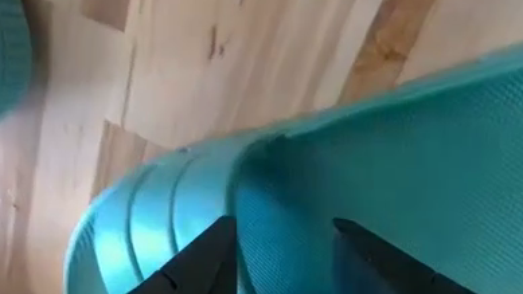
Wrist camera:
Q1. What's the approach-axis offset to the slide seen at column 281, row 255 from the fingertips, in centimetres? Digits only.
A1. 4.0

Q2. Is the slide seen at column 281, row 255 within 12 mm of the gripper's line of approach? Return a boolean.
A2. False

